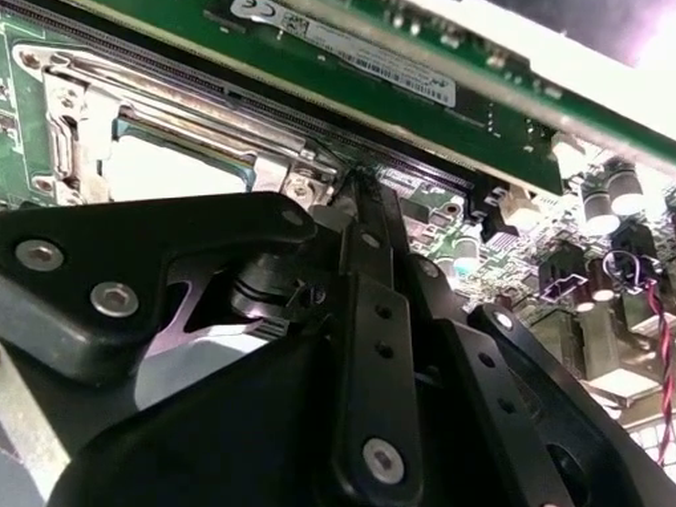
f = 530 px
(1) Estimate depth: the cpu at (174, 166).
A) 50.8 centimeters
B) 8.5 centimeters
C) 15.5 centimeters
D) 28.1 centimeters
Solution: C) 15.5 centimeters
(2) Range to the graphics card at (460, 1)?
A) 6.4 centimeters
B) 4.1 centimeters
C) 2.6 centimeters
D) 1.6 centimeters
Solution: B) 4.1 centimeters
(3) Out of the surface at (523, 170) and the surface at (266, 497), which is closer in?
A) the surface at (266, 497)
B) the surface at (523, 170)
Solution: A) the surface at (266, 497)
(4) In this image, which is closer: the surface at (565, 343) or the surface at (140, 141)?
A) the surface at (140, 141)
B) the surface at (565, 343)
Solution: A) the surface at (140, 141)
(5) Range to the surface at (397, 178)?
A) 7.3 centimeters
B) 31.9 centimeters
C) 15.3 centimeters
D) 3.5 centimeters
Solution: C) 15.3 centimeters
